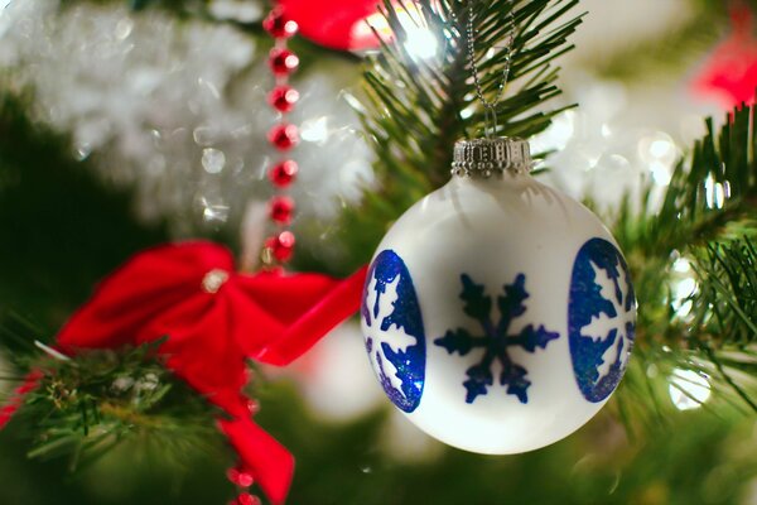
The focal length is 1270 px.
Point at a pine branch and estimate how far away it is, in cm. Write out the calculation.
Pixel: (112, 408)
Opposite edges: (24, 403), (216, 413)
Apparent size = sqrt((216 - 24)^2 + (413 - 403)^2) = 192 px
Real size: about 5.3 cm
Depth = focal length * real size / apparent size = 1270 * 5.3 / 192 = 35.1 cm
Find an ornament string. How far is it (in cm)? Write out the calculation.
Pixel: (281, 140)
Opposite edges: (279, 264), (281, 11)
Apparent size = sqrt((281 - 279)^2 + (264 - 11)^2) = 253 px
Real size: about 8.2 cm
Depth = focal length * real size / apparent size = 1270 * 8.2 / 253 = 41.2 cm
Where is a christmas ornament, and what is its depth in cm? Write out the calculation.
Pixel: (497, 308)
Opposite edges: (487, 142), (507, 452)
Apparent size = sqrt((507 - 487)^2 + (452 - 142)^2) = 311 px
Real size: about 7.4 cm
Depth = focal length * real size / apparent size = 1270 * 7.4 / 311 = 30.2 cm
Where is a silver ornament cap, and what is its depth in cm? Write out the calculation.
Pixel: (491, 157)
Opposite edges: (453, 159), (530, 154)
Apparent size = sqrt((530 - 453)^2 + (159 - 154)^2) = 77 px
Real size: about 1.9 cm
Depth = focal length * real size / apparent size = 1270 * 1.9 / 77 = 31.3 cm
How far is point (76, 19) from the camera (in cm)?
44.8
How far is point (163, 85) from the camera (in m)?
0.45
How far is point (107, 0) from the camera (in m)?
0.46
